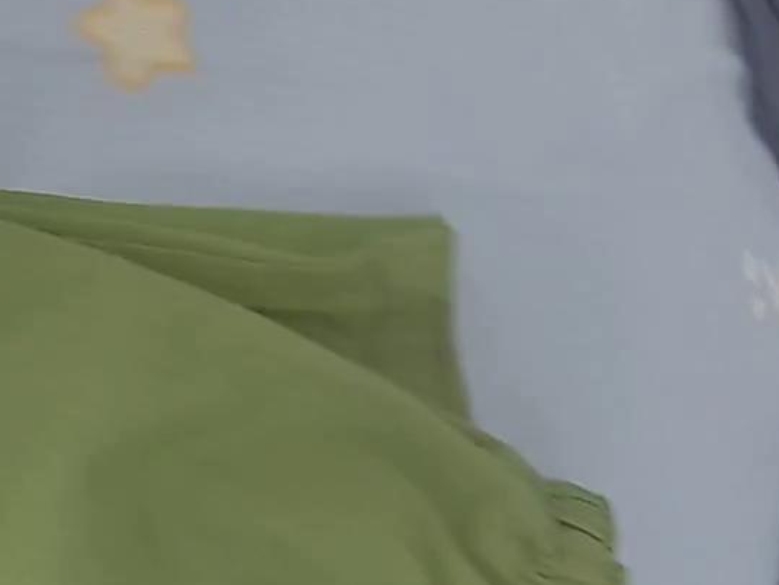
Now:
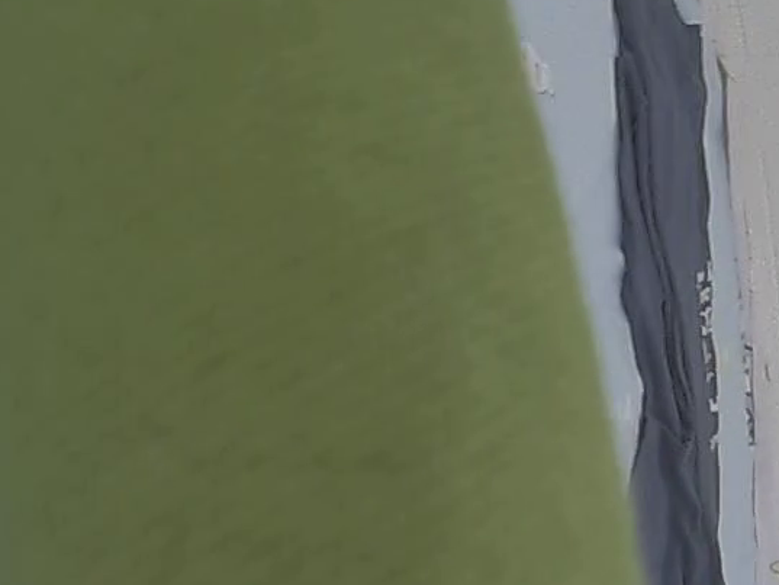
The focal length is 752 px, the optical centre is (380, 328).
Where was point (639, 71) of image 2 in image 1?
out of view
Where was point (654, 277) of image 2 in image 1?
out of view
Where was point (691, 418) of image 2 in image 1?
out of view
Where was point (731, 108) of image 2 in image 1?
out of view
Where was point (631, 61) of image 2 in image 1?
out of view
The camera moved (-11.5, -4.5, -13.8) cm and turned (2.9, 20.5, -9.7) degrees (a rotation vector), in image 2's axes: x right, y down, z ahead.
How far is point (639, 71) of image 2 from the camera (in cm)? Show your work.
Same point in image 1: out of view, so can't triangulate
Estimated depth ≈ 60.6 cm
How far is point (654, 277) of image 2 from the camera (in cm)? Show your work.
Same point in image 1: out of view, so can't triangulate
Estimated depth ≈ 59.9 cm
